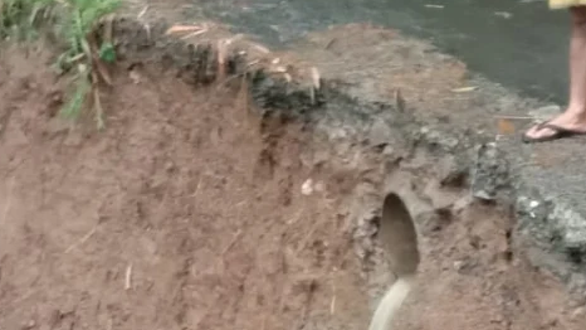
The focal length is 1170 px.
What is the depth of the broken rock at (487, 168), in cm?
419.9
